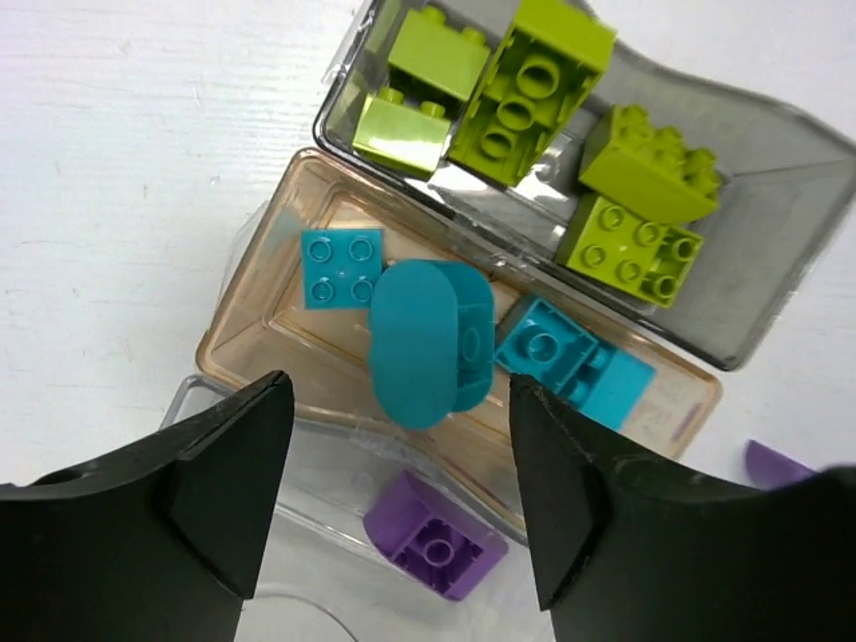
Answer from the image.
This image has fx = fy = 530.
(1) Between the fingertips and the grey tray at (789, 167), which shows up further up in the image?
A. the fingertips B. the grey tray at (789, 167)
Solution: B. the grey tray at (789, 167)
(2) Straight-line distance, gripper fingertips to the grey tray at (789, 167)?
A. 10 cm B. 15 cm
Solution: B. 15 cm
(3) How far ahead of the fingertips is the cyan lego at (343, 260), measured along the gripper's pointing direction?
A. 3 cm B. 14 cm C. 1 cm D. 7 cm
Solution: D. 7 cm
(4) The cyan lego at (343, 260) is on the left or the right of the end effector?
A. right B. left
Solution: B. left
